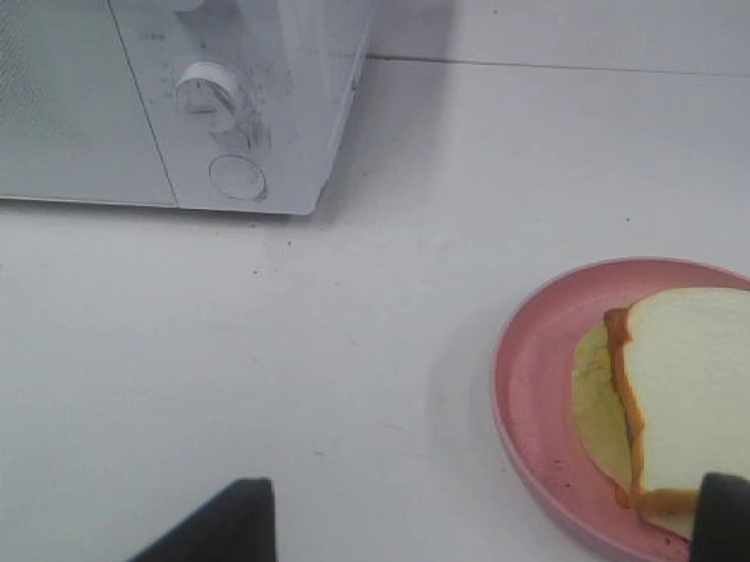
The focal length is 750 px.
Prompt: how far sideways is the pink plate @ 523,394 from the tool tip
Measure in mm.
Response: Right 28 millimeters.

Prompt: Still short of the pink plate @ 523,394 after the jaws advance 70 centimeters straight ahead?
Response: No.

